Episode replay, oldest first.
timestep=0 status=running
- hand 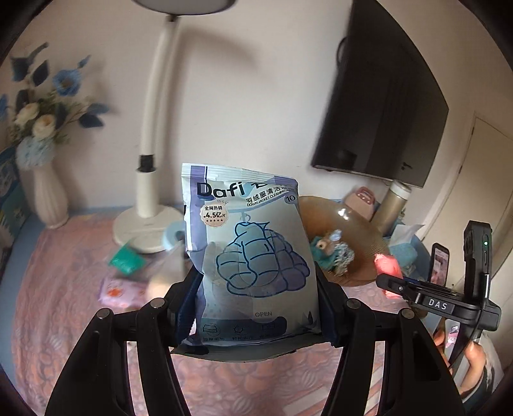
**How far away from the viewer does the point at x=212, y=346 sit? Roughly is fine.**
I'd estimate 0.08 meters.

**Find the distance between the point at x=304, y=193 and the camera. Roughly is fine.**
Maybe 0.62 meters.

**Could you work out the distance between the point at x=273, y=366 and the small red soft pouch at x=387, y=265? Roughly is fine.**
Around 0.20 meters, point to point.

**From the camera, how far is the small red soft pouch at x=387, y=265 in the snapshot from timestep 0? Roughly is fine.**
Maybe 0.20 meters.

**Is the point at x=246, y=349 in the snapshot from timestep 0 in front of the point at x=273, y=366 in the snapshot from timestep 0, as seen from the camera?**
Yes.

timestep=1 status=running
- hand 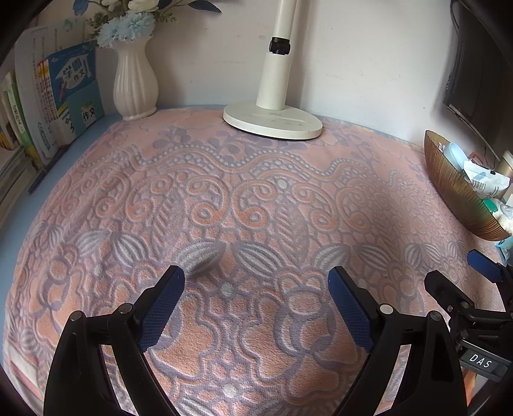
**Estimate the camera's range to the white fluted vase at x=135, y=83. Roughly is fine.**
Depth: 0.24 meters.

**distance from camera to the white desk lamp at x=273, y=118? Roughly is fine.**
The camera is 0.25 meters from the white desk lamp at x=273, y=118.

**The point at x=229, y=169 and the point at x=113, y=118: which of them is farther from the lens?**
The point at x=113, y=118 is more distant.

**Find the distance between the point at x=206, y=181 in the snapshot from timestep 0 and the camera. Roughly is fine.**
0.12 meters from the camera.

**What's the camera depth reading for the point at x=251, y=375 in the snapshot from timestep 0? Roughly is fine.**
Roughly 0.19 meters.

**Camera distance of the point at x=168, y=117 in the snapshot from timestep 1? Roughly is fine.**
It's about 0.27 meters away.

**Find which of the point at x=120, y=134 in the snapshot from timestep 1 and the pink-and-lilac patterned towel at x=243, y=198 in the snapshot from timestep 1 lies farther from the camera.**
The point at x=120, y=134 in the snapshot from timestep 1, it's more distant.

